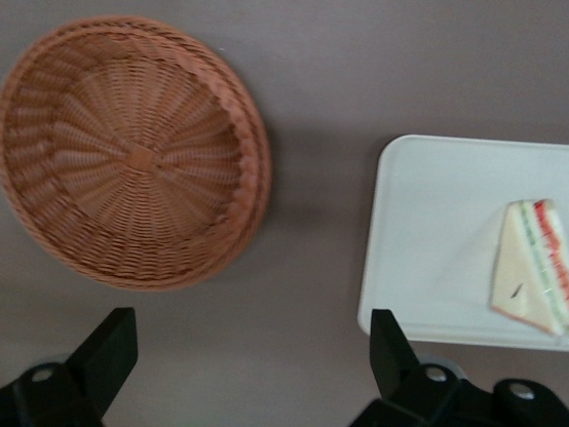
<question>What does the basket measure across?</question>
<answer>about 28.9cm</answer>
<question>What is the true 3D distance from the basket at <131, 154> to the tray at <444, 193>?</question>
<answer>about 36.2cm</answer>
